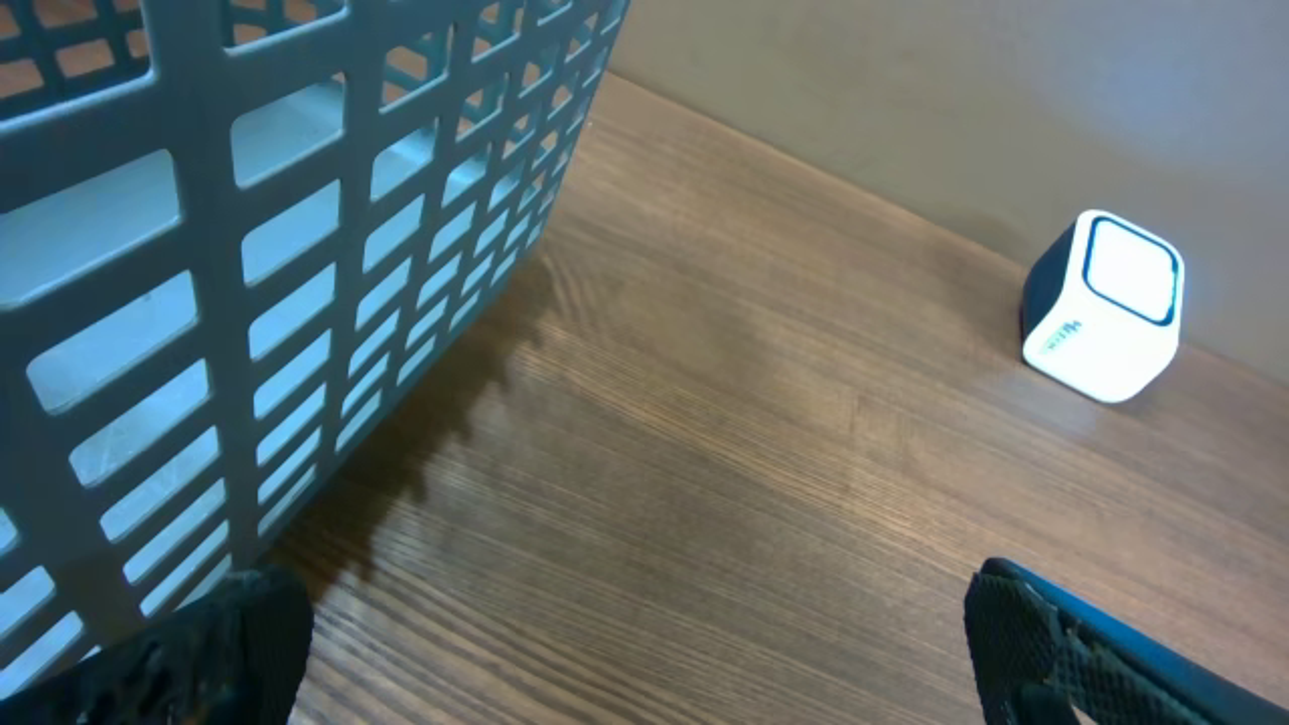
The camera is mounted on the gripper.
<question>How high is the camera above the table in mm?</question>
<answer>261 millimetres.</answer>
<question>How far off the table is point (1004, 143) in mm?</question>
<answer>87 millimetres.</answer>
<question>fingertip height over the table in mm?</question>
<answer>172 millimetres.</answer>
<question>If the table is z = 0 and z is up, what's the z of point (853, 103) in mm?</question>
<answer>64 millimetres.</answer>
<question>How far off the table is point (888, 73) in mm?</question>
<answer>98 millimetres.</answer>
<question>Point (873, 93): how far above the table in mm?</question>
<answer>78 millimetres.</answer>
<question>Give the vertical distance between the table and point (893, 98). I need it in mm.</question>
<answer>81 millimetres.</answer>
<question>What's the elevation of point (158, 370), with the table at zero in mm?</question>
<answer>160 millimetres.</answer>
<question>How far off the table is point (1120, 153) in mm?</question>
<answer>117 millimetres.</answer>
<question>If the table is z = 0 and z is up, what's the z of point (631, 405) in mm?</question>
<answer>0 millimetres.</answer>
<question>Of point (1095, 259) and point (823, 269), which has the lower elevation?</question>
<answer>Point (823, 269).</answer>
